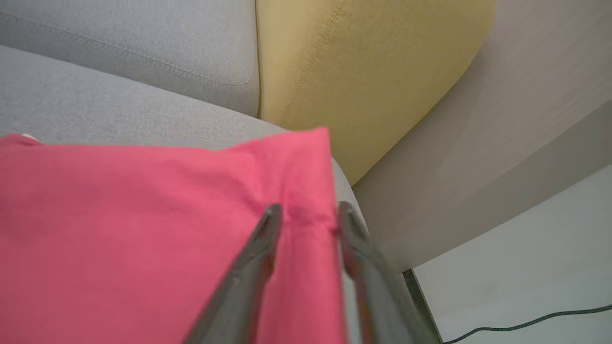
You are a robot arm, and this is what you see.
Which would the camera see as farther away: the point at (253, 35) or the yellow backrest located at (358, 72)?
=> The point at (253, 35).
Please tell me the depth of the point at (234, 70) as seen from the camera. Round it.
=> Approx. 44 centimeters.
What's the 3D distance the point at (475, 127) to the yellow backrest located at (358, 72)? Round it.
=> Approx. 24 centimeters.
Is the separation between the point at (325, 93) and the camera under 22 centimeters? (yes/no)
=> No.
